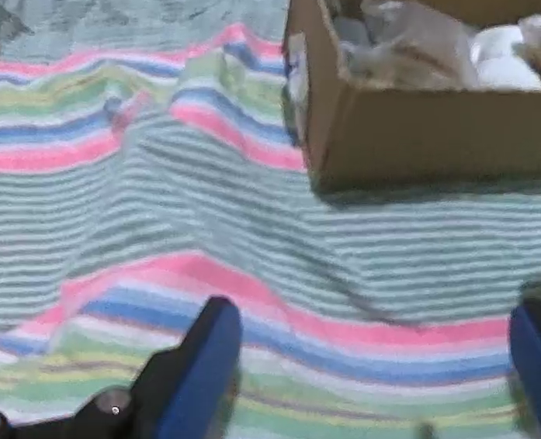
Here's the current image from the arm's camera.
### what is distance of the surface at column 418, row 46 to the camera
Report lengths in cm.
~21.2 cm.

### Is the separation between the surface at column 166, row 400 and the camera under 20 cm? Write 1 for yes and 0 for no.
1

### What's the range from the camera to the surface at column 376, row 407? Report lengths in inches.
~6.7 in.

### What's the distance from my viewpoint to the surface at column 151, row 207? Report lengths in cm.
~16.9 cm.

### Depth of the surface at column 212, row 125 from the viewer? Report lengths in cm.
~21.1 cm.

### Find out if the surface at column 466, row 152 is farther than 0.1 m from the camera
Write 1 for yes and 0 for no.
1

